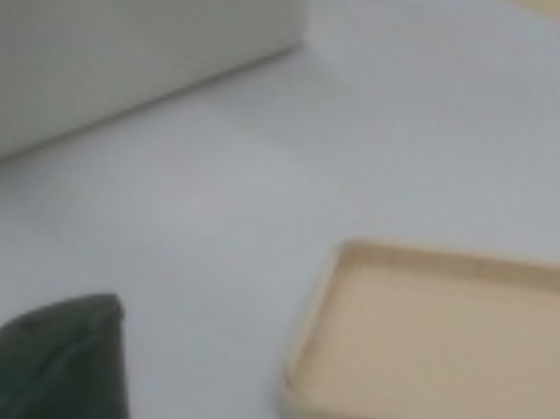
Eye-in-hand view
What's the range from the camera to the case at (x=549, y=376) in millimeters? 266 mm.
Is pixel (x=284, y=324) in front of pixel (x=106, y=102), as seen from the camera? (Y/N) Y.
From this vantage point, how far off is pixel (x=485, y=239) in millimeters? 323 mm.
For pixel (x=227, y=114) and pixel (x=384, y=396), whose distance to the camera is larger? Pixel (x=227, y=114).
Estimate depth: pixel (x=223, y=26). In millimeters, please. 406 mm.
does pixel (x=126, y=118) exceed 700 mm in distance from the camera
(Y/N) N.
